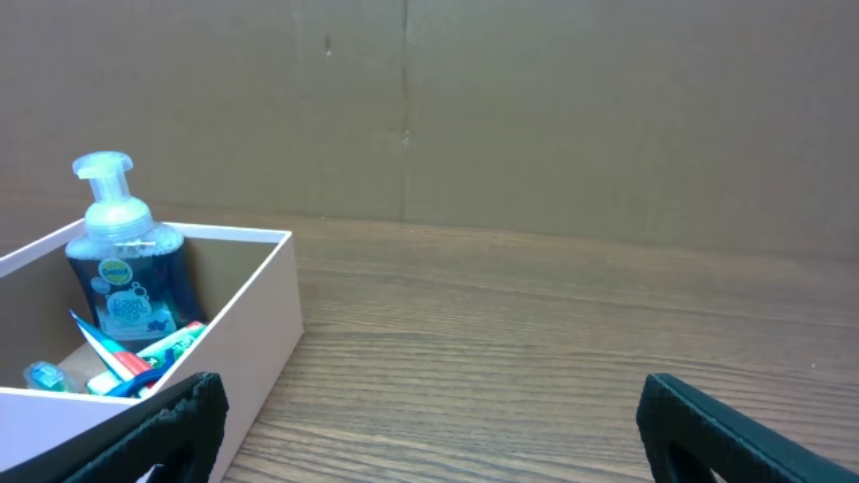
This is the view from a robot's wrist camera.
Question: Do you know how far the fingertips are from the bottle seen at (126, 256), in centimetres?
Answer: Approximately 33 centimetres

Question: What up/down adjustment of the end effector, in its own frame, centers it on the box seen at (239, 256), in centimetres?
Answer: 10 centimetres down

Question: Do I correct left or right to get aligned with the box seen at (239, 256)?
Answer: Left

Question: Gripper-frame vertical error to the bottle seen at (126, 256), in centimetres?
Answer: 8 centimetres down

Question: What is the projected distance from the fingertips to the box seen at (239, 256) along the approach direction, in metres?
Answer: Approximately 0.27 metres

